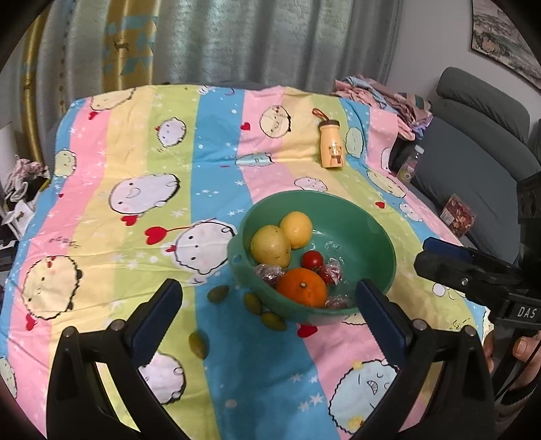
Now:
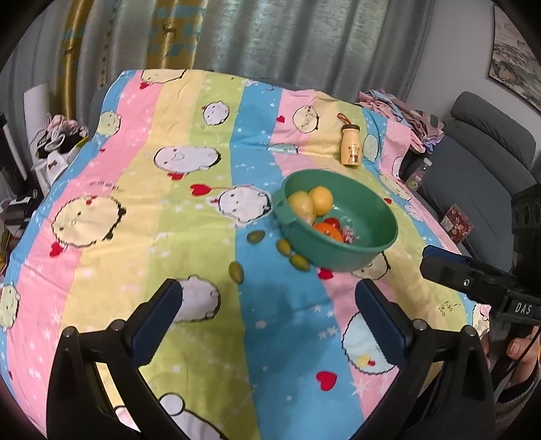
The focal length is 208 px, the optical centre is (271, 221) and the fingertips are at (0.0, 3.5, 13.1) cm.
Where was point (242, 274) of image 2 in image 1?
[205, 347]
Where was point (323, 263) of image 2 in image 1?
[301, 320]
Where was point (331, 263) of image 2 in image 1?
[311, 320]
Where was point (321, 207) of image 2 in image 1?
[297, 239]
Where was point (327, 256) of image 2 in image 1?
[305, 314]
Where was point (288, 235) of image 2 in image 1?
[257, 289]
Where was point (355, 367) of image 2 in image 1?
[345, 431]
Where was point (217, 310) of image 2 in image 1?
[183, 390]
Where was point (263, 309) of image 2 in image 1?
[233, 385]
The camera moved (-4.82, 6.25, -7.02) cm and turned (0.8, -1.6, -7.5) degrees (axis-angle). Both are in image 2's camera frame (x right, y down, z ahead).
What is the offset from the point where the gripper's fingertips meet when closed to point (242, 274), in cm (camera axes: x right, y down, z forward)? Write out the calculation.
Same point in image 1: (205, 347)
Lens distortion: too large to triangulate
Depth by eye ≈ 25.7 cm
Right of the camera ≈ -3.8 cm
Down from the camera ≈ 6.9 cm
Offset = (right, down, depth) - fingertips = (-3.8, 6.9, 25.7) - (0.0, 3.5, 13.1) = (-3.8, 3.4, 12.6) cm
Between the fingers? no
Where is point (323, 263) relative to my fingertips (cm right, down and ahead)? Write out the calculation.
Same point in image 1: (301, 320)
Lens distortion: too large to triangulate
Depth by eye ≈ 28.2 cm
Right of the camera ≈ 7.3 cm
Down from the camera ≈ 6.0 cm
Offset = (right, down, depth) - fingertips = (7.3, 6.0, 28.2) - (0.0, 3.5, 13.1) = (7.3, 2.5, 15.1) cm
Between the fingers? no
